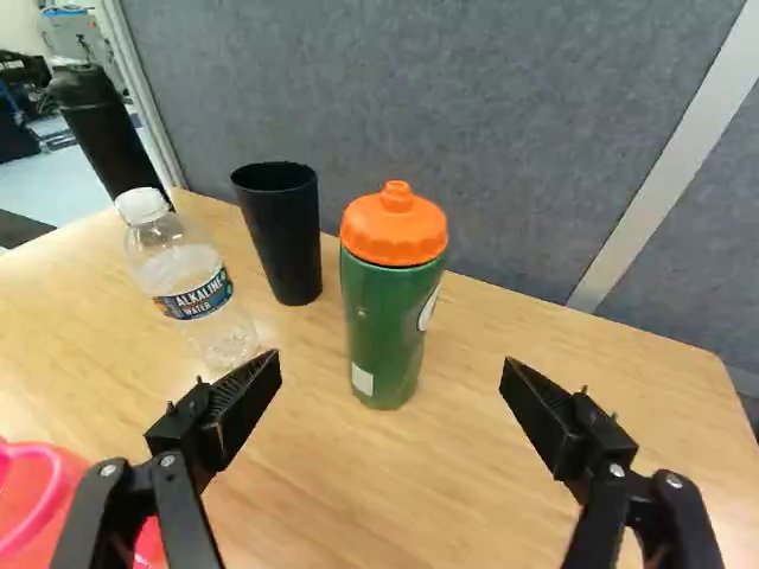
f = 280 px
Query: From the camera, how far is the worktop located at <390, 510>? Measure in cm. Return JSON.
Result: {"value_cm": 23.2}
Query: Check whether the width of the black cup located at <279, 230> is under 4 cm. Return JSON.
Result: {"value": false}
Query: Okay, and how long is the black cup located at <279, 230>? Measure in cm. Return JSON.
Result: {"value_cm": 17.4}
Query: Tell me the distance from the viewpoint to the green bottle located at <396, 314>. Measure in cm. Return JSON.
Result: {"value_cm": 19.3}
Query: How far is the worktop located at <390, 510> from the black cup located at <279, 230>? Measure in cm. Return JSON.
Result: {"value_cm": 28.4}
